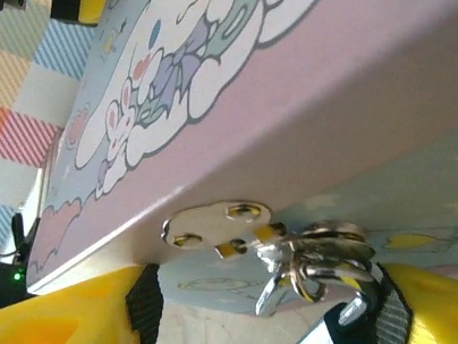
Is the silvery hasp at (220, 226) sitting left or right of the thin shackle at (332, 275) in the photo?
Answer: Left.
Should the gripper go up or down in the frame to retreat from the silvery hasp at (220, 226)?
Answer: Down.
